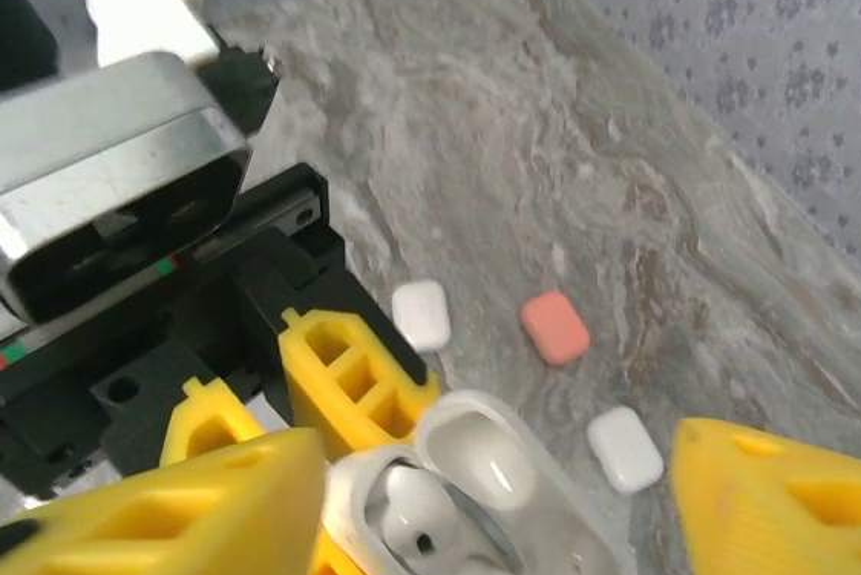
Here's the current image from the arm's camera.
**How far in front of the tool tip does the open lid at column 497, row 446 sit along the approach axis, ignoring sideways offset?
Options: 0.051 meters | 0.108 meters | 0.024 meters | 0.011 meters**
0.024 meters

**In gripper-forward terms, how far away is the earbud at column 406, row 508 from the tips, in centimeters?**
1.1 centimeters

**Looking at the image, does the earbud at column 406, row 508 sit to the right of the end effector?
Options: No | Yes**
No

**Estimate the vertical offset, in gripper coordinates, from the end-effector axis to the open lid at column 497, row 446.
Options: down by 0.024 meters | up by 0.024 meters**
down by 0.024 meters

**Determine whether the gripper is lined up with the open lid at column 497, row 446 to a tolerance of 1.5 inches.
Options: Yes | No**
Yes

